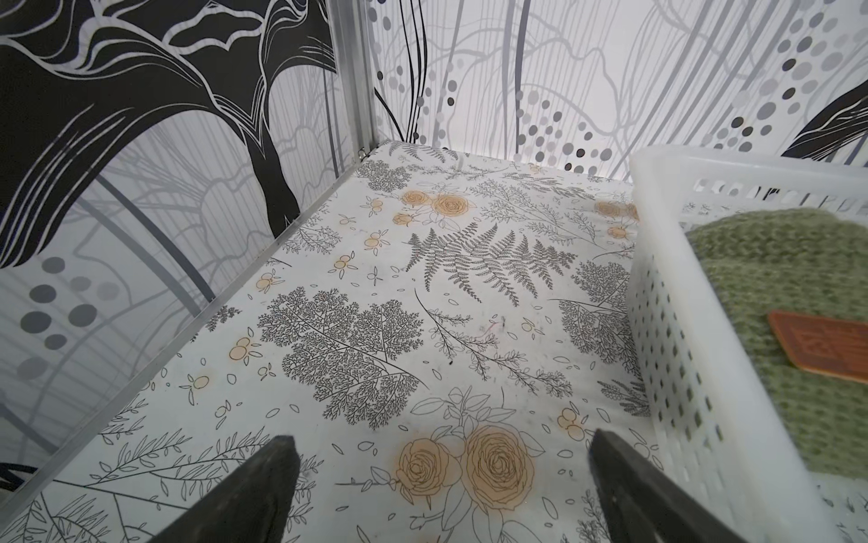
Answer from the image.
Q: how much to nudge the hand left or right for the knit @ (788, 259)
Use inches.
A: For the knit @ (788, 259): 7.1 inches right.
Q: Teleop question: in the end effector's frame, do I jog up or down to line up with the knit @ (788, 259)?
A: Move the gripper up.
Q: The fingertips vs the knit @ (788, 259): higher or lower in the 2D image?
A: The fingertips are lower in the 2D image.
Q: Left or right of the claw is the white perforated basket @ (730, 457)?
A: Right, I think.
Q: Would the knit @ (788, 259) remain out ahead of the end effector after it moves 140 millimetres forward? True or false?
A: false
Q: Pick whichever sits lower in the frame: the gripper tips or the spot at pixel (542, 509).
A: The spot at pixel (542, 509) is lower in the frame.
